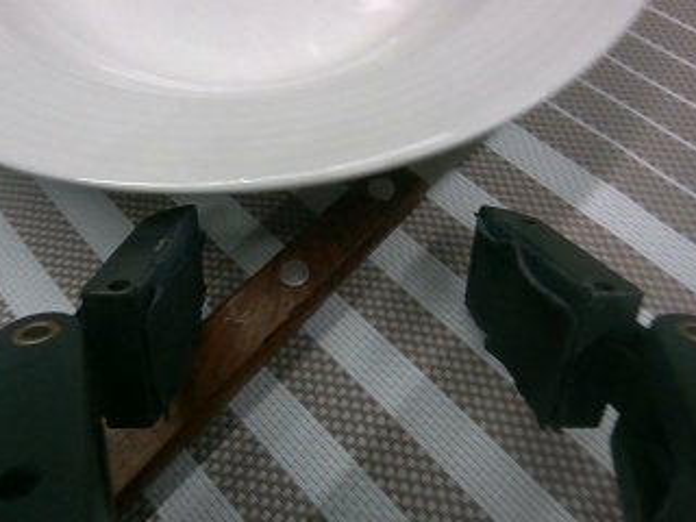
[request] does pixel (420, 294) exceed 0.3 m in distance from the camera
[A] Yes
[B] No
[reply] B
